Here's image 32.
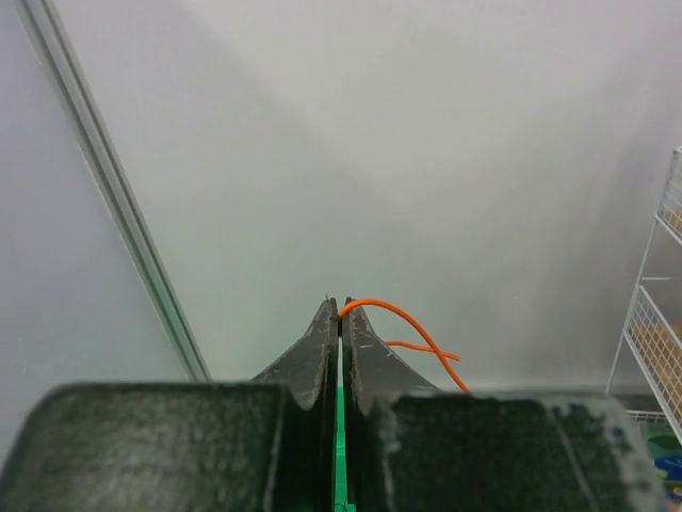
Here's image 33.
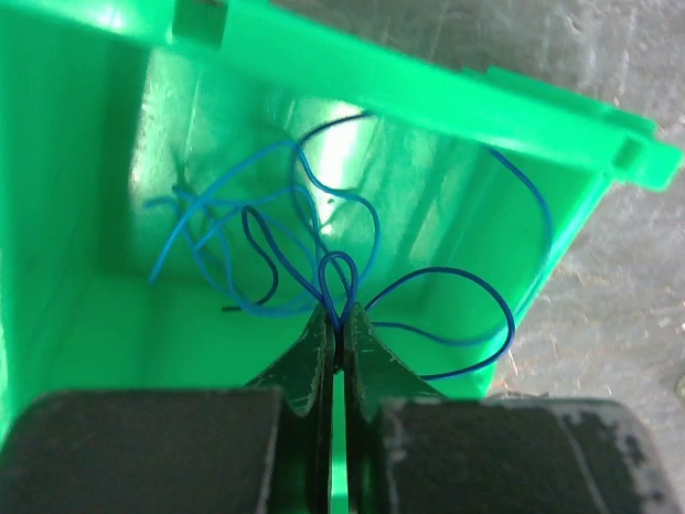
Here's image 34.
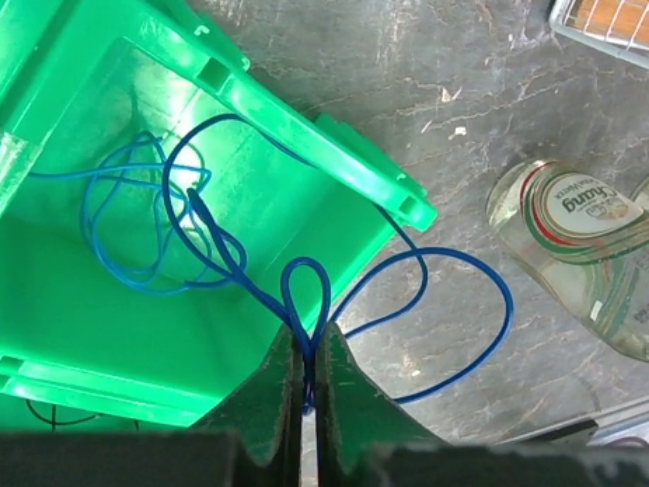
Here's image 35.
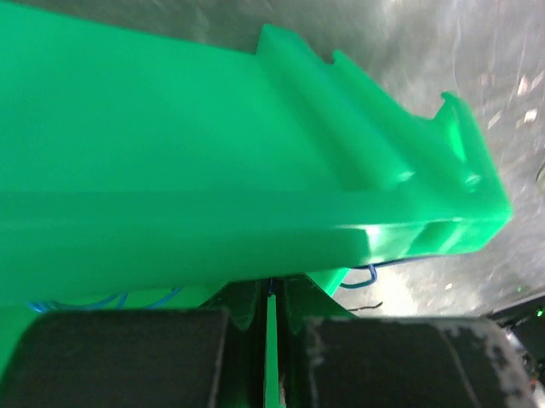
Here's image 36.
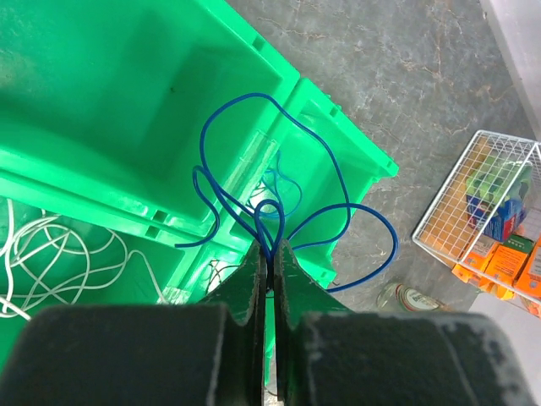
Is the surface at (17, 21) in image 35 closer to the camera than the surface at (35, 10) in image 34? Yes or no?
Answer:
yes
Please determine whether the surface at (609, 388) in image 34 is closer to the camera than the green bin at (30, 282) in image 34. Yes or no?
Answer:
no
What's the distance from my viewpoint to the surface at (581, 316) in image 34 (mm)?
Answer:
approx. 284 millimeters
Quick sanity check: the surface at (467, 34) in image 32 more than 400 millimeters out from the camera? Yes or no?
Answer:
yes
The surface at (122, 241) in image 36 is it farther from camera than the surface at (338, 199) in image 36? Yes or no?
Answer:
no
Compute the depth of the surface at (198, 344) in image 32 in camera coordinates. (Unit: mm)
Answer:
approx. 819 millimeters
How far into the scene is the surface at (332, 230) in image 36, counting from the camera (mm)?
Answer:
approx. 351 millimeters
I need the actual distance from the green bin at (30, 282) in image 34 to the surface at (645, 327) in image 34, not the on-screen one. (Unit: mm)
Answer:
approx. 264 millimeters
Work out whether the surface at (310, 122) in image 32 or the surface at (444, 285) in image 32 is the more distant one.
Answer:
the surface at (444, 285) in image 32
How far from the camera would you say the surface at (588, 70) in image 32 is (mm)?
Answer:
approx. 505 millimeters
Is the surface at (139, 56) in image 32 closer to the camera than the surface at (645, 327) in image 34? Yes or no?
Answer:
no
